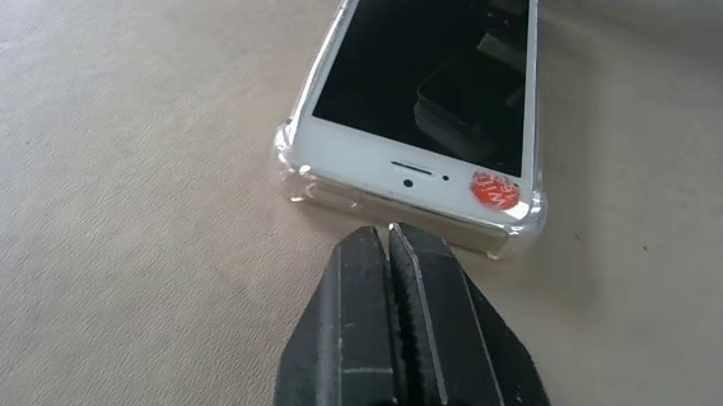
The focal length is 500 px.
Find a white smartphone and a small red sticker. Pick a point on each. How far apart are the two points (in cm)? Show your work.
White smartphone: pixel (415, 112), depth ≈ 12.0 cm
Small red sticker: pixel (497, 192), depth ≈ 10.9 cm
Difference in the image plane ≈ 2.5 cm
Depth difference = 12.0 - 10.9 = 1.1 cm
Straight-line distance = √(difference in the image plane² + depth difference²) = √(2.5² + 1.1²) = 2.7 cm
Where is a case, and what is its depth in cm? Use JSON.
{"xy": [517, 211], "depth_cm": 10.6}
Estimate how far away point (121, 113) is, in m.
0.117
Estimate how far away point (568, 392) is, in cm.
9.6
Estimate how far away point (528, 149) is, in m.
0.118
